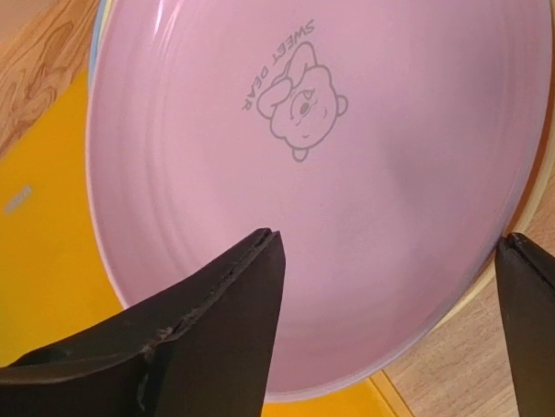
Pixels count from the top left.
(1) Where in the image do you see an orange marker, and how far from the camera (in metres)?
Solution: I can't find the orange marker in this picture.
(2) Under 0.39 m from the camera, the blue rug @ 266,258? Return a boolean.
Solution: I don't see a blue rug.
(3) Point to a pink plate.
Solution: 331,11
